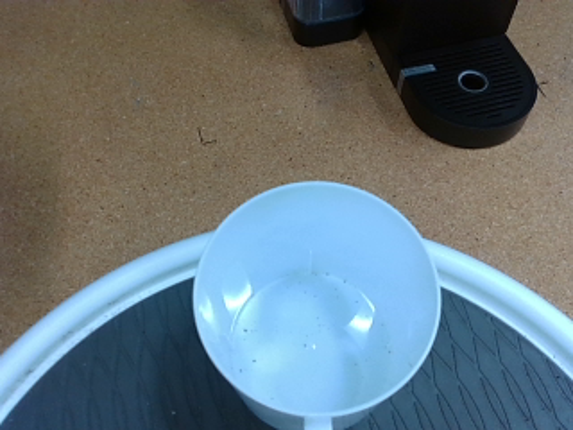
Is the ridged black drip tray at [468, 94] small enough across to fit a 9 centimeters opening?
no
Estimate the camera's range to the cup. (Unit: centimetres) Digits only.
23.0
